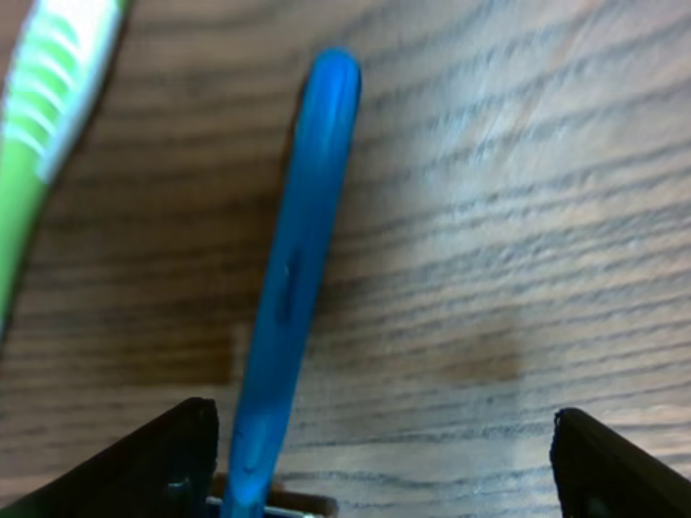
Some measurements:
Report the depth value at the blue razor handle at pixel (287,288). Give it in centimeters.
Approximately 9.5 centimeters.
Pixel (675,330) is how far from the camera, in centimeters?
Approximately 10.8 centimeters.
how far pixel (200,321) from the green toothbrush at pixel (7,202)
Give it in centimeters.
Approximately 4.5 centimeters.
